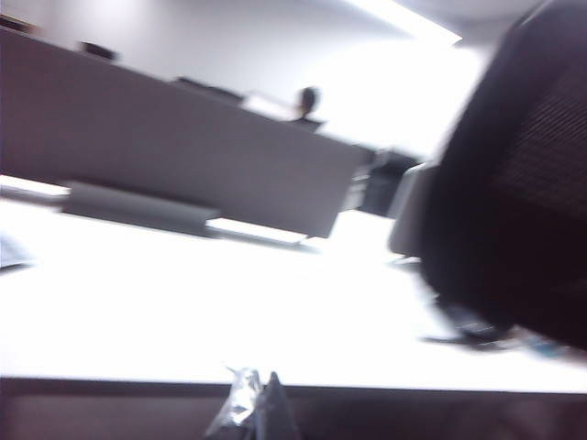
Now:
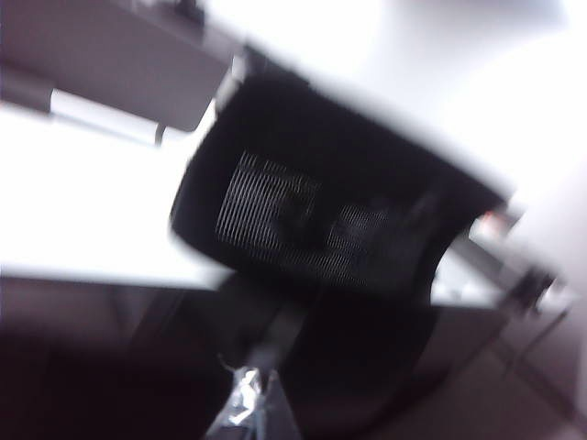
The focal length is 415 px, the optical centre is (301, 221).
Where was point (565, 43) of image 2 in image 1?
out of view
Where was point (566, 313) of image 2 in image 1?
out of view
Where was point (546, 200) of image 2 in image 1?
out of view
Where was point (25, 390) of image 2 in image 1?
out of view
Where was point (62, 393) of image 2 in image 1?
out of view
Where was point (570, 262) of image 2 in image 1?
out of view
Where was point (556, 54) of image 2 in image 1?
out of view
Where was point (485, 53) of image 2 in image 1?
out of view
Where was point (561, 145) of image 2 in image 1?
out of view
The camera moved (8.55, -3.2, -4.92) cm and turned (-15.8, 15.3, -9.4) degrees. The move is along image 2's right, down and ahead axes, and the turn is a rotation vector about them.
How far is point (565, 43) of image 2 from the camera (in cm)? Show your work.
Match in image 1: out of view, so can't triangulate
Estimated depth ≈ 221.8 cm
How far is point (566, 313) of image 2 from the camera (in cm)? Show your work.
Match in image 1: out of view, so can't triangulate
Estimated depth ≈ 220.9 cm
